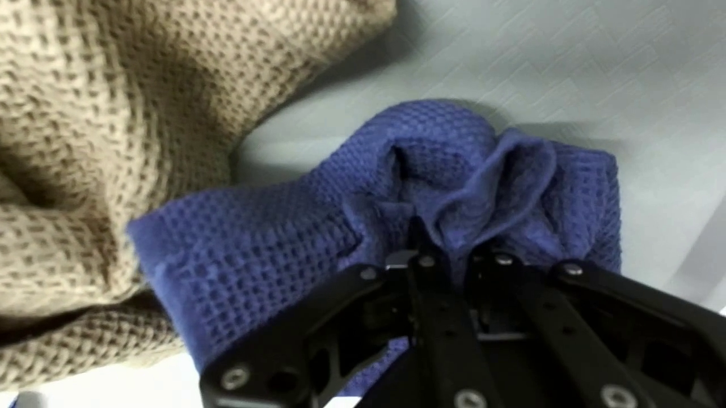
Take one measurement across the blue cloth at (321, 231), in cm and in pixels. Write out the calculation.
Actual size ~ 14.9 cm
Opposite edges: (145, 273), (615, 162)
Apparent size = sqrt((615 - 145)**2 + (273 - 162)**2) = 483 px
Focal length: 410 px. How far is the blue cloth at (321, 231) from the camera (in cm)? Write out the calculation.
Distance from the camera = focal length * actual size / apparent size = 410 * 14.9 / 483 = 12.6 cm
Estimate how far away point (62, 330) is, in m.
0.134
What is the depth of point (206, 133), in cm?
13.8
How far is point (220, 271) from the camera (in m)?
0.118
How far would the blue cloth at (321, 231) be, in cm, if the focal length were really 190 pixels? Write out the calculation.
Distance from the camera = focal length * actual size / apparent size = 190 * 14.9 / 483 = 5.9 cm
